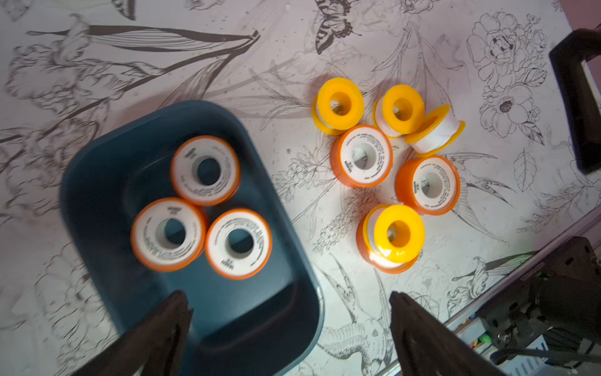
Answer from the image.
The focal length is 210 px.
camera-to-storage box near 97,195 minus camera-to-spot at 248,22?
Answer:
-6.4 cm.
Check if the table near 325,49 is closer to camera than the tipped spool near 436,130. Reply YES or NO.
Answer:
NO.
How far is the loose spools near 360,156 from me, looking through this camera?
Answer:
27.4 cm.
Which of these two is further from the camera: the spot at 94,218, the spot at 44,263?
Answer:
The spot at 44,263.
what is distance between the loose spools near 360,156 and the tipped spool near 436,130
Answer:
8.4 cm.
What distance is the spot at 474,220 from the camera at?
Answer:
29.4 cm.
